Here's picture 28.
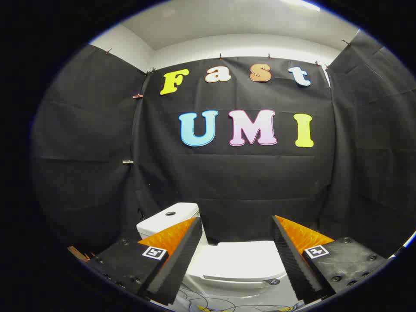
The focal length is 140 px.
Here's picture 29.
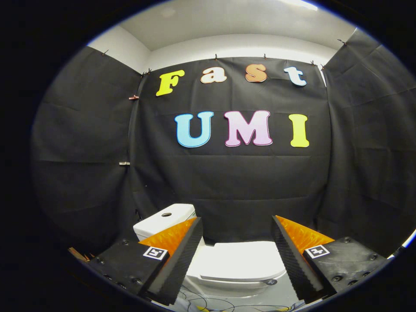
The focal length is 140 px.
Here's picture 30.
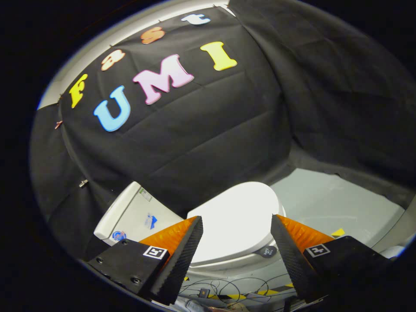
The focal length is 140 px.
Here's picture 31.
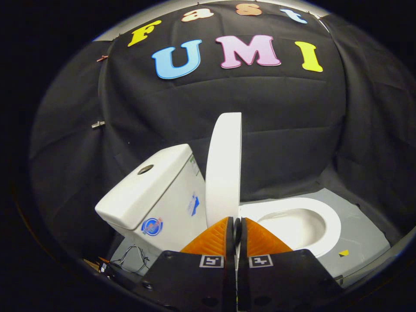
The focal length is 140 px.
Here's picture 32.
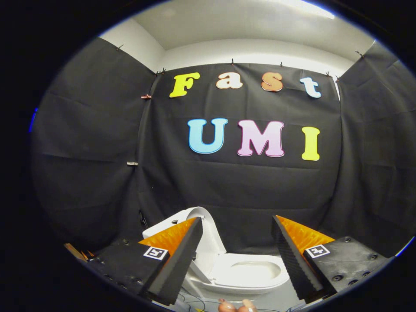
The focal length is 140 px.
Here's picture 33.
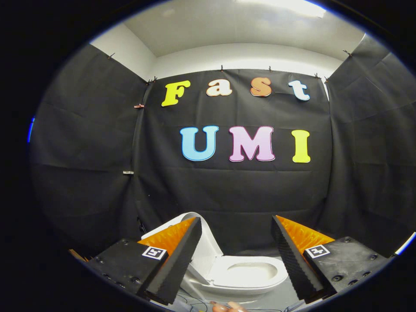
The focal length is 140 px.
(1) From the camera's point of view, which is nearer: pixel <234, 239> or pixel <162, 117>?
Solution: Pixel <234, 239>.
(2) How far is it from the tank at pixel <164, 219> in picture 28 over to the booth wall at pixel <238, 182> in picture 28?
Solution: 24.7 inches.
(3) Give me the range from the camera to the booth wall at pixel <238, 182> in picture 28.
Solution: 37.4 inches.
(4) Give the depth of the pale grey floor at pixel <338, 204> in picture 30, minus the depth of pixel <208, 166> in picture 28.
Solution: -22.5 inches.
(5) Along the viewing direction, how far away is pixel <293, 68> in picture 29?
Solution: 40.5 inches.
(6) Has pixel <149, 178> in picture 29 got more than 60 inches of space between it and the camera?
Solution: No.
